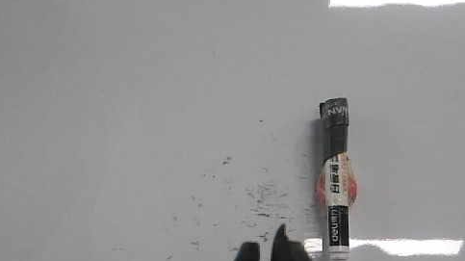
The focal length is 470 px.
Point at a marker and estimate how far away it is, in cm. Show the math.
Position in the image: (336, 185)
Edge pixels: (317, 195), (355, 195)
Size in the image = 355 - 317 = 38 px
Real size ≈ 2.8 cm
Depth = focal length · real size / size in the image = 470 · 2.8 / 38 = 34.6 cm
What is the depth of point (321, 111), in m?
0.357
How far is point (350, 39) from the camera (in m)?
0.391
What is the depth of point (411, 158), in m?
0.368
